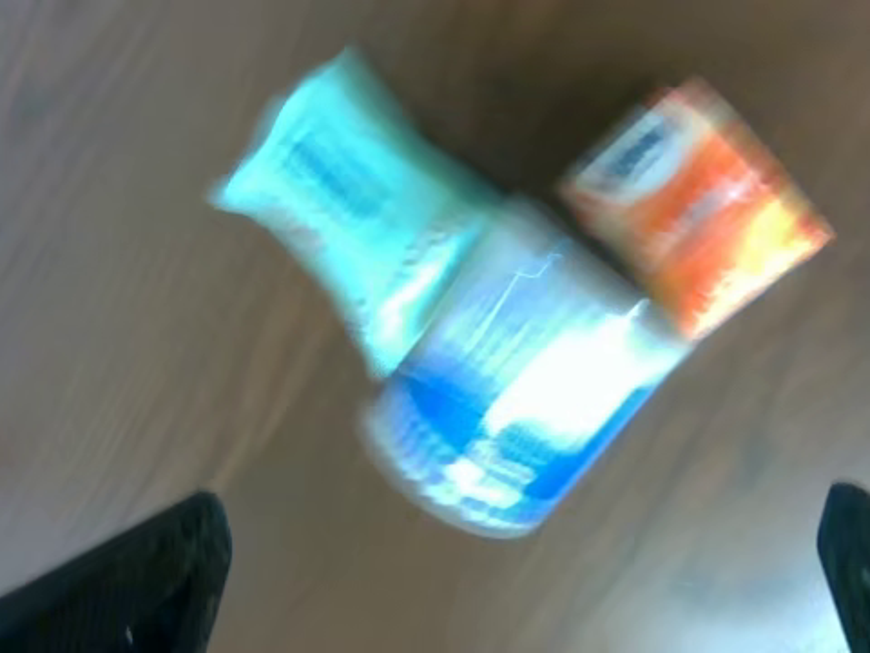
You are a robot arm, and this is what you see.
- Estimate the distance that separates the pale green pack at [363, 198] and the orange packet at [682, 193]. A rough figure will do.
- I'd say 5 inches.
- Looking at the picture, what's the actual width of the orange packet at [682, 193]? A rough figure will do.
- Looks like 3 inches.
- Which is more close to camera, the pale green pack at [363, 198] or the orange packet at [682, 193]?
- It's the orange packet.
